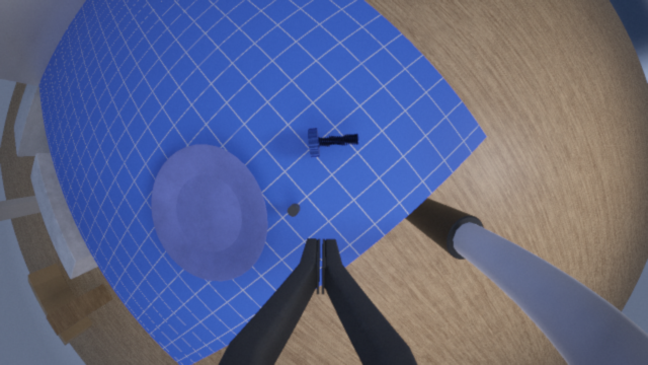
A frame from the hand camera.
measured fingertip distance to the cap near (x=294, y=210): 11 inches
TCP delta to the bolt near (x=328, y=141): Right: 0 inches, then up: 1 inch, then forward: 11 inches
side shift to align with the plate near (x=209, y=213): Left: 9 inches
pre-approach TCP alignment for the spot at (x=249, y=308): Left: 6 inches, then down: 13 inches
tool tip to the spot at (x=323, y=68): 14 inches
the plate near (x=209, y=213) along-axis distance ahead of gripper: 11 inches
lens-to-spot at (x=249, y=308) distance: 17 inches
